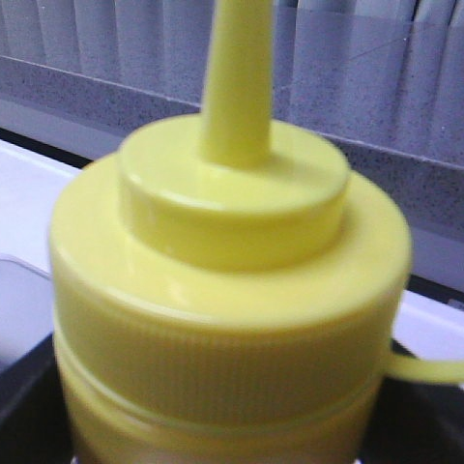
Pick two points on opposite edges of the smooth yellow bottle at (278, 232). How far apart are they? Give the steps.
Physical size ~ 5.5 cm
Opposite edges: (51, 232), (408, 232)
Size in the image = 408 - 51 = 357 px
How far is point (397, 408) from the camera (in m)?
0.08
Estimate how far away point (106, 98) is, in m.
0.42
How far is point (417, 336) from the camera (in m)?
0.29
